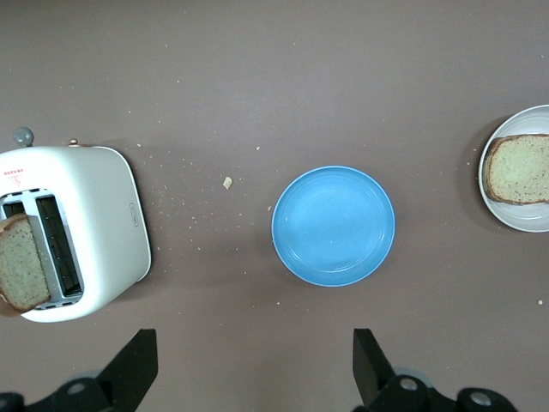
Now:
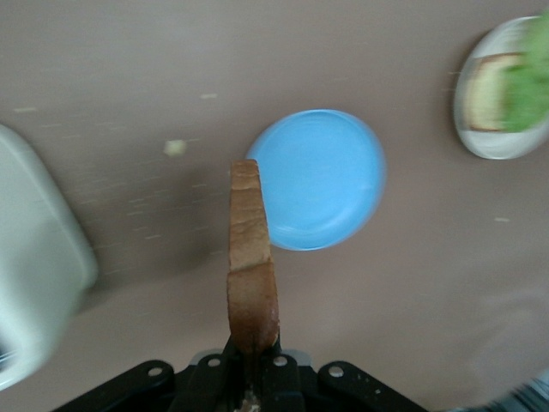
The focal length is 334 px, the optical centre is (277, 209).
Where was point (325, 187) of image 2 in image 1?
[345, 233]
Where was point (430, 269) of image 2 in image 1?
[454, 338]
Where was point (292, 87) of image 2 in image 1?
[323, 148]
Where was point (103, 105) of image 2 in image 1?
[184, 146]
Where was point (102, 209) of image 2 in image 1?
[167, 220]
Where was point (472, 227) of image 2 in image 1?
[505, 304]
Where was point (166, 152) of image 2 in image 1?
[220, 185]
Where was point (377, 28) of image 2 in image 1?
[399, 108]
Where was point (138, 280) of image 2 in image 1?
[181, 282]
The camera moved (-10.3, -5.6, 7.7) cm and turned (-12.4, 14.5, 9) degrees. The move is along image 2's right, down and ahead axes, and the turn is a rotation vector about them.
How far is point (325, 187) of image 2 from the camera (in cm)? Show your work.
Same point in image 1: (345, 233)
Lens distortion: small
Without the rotation = (345, 233) rotated by (12.4, -14.5, -9) degrees = (257, 156)
Shift in x = 257 - 325 = -68 px
Pixels from centre = 257 - 277 = -20 px
Depth = (focal length * move right - pixels from centre * move ahead) / shift = (334 * (-10.3) - (-20) * 7.7) / (-68) = (-3440.2 - (-154)) / (-68) = -3286.2 / (-68) = 48.3 cm
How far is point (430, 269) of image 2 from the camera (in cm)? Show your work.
Same point in image 1: (454, 338)
Lens distortion: small
Without the rotation = (454, 338) rotated by (12.4, -14.5, -9) degrees = (361, 234)
Shift in x = 361 - 430 = -69 px
Pixels from centre = 361 - 277 = 84 px
Depth = (focal length * move right - pixels from centre * move ahead) / shift = (334 * (-10.3) - 84 * 7.7) / (-69) = (-3440.2 - 646.8) / (-69) = -4087 / (-69) = 59.2 cm
